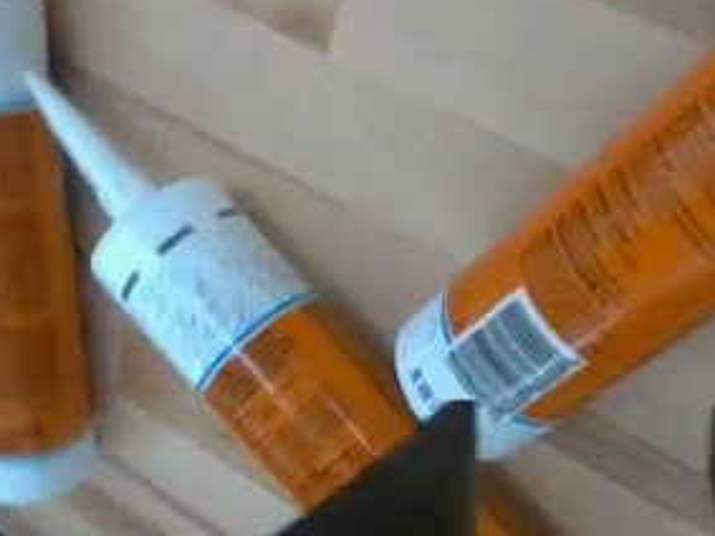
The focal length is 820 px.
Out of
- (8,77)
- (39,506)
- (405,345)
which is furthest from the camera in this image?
(39,506)

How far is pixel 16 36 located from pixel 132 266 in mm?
91

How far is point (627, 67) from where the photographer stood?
202 mm

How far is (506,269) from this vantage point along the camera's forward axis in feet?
0.625

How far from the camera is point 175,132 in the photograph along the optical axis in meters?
0.299

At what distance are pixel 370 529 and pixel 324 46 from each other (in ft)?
0.665

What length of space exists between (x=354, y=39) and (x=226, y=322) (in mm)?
91

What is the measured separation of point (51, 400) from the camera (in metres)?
0.344

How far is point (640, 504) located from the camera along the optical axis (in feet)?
0.787

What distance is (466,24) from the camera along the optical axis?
22.4cm

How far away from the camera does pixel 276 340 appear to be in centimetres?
25.2

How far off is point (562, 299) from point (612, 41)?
0.071 meters

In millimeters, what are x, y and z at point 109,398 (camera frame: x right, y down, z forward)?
(-102, 55, 372)

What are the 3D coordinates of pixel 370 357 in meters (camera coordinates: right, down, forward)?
(0.005, 0.028, 0.259)

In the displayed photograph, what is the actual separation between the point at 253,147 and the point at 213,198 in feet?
0.074

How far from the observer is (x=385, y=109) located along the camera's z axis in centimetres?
24.8

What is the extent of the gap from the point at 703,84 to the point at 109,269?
186mm

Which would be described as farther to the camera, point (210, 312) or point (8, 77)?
point (8, 77)

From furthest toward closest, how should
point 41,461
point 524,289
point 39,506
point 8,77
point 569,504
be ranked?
point 39,506
point 41,461
point 8,77
point 569,504
point 524,289

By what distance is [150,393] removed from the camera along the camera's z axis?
1.166 feet

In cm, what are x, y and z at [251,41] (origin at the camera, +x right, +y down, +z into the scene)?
(-3.1, -7.0, 26.8)

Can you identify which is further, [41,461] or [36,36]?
[41,461]

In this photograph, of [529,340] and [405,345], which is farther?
[405,345]
